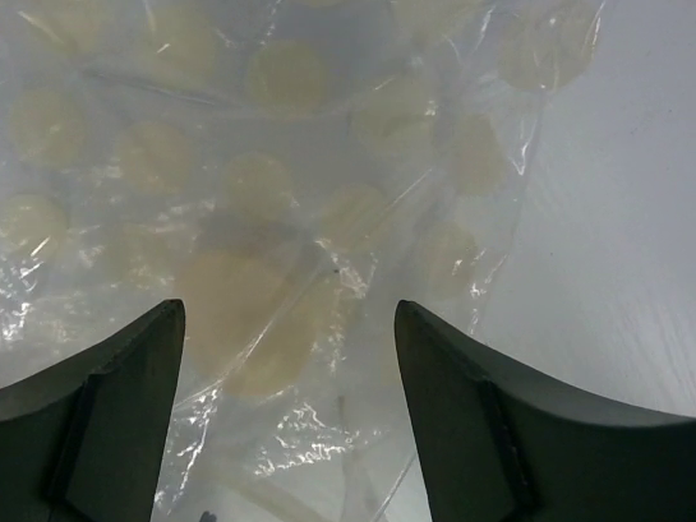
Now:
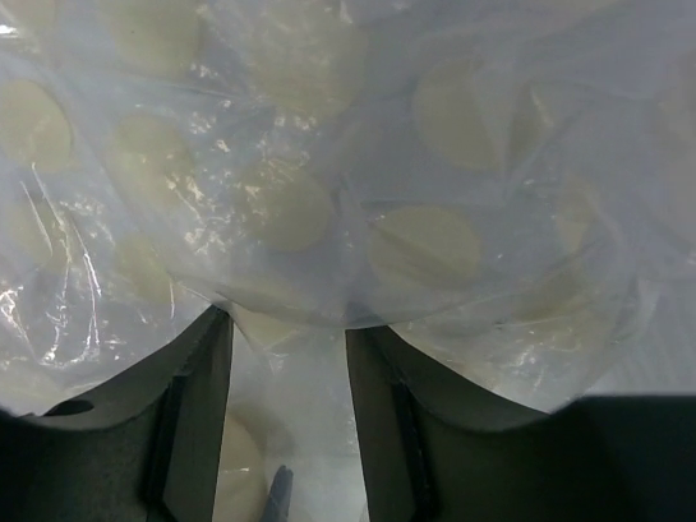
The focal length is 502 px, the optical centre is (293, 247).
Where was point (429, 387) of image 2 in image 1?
on the gripper
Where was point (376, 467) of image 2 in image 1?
on the gripper
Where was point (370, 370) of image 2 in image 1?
on the gripper
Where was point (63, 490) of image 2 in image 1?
on the gripper
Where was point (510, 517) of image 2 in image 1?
on the gripper
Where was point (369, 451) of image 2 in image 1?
on the gripper
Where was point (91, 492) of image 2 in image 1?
on the gripper
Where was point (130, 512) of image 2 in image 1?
on the gripper
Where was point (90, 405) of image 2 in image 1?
on the gripper
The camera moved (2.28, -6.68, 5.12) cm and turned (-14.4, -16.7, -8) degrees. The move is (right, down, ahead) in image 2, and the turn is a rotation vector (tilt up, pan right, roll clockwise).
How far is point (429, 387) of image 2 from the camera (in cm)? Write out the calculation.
Same point in image 1: it moves with the camera, so can't triangulate
Depth ≈ 8.4 cm
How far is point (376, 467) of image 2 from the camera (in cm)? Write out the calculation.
Same point in image 1: it moves with the camera, so can't triangulate
Depth ≈ 10.3 cm
